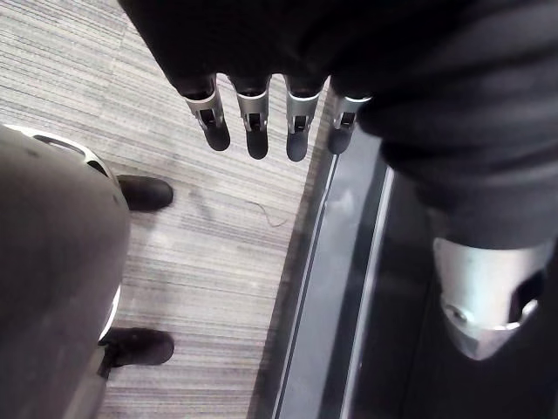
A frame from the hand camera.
Q: Quick one: depth of the spot at pixel (44, 377)?
A: 0.149m
Q: For this image, is the spot at pixel (424, 147) less than 0.17m away from the camera? Return a boolean.
A: true
Q: Between the spot at pixel (178, 88) and the spot at pixel (365, 337), what's closest to the camera?
A: the spot at pixel (178, 88)
Q: Which is closer to where the photo was taken from, the spot at pixel (247, 354) or the spot at pixel (55, 261)?
A: the spot at pixel (55, 261)
Q: what is distance of the spot at pixel (13, 179) to the camera
A: 0.134m
Q: Measure how far the spot at pixel (365, 337) and the spot at pixel (247, 354) are from each other.
A: 0.265m
